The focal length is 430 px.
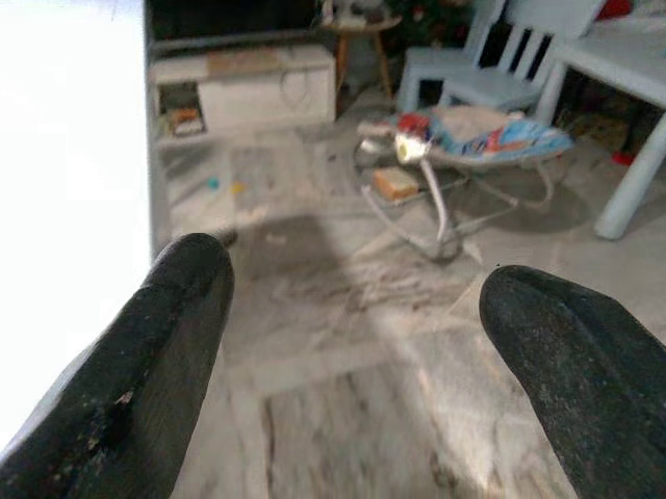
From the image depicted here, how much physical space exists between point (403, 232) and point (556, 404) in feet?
4.08

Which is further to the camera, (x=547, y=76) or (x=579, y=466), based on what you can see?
(x=547, y=76)

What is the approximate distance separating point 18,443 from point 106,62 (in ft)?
1.41

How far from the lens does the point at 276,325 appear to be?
3.480ft

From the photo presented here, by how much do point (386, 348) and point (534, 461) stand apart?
1.230ft

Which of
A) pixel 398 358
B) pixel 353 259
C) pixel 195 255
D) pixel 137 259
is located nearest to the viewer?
pixel 195 255

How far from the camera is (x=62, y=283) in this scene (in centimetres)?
17.8

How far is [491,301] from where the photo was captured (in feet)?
0.33

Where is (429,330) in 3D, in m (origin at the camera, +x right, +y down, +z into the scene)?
(0.234, 0.193, 1.055)

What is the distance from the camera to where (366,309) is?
1104mm

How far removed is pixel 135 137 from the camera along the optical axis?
274 mm

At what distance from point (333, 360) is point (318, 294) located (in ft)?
0.69

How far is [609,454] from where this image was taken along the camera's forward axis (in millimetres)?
64

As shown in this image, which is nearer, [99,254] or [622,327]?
[622,327]

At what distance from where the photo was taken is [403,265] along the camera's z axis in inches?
48.20

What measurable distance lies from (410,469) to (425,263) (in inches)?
22.82

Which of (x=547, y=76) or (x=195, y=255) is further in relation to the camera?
(x=547, y=76)

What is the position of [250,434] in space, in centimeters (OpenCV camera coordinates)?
(-17.6, 37.2, 86.5)

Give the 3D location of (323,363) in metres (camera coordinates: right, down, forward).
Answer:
(-0.030, 0.257, 0.984)

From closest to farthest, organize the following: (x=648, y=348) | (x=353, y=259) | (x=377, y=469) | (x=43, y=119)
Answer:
(x=648, y=348) < (x=43, y=119) < (x=377, y=469) < (x=353, y=259)

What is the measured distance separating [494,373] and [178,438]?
101.2cm

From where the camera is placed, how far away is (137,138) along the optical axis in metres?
0.27

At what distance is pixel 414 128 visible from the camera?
57.77 inches
